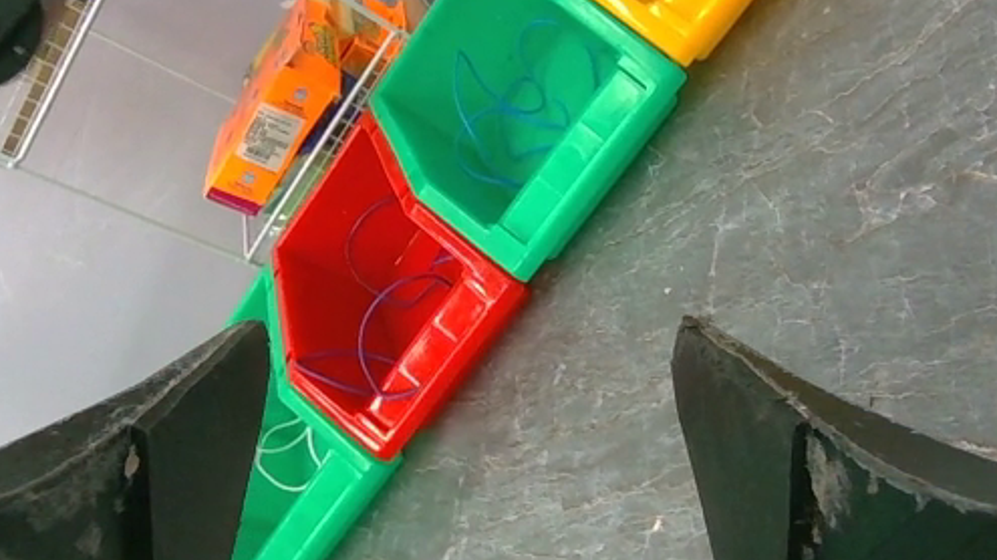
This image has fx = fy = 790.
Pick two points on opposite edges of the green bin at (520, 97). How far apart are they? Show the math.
True span ≈ 11.8 cm
Edge pixels: (435, 211), (592, 2)
Apparent span = √((592 − 435)² + (211 − 2)²) = 261 px
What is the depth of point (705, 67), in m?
0.373
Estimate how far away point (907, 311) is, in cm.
24.5
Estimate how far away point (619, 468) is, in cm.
31.3
